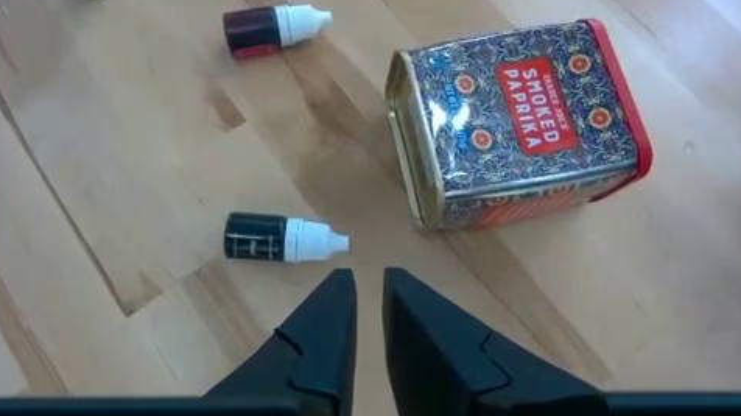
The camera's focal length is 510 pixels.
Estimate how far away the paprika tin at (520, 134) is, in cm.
19.4
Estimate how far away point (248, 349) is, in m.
0.201
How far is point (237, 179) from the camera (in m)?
0.221
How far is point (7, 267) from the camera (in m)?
0.209
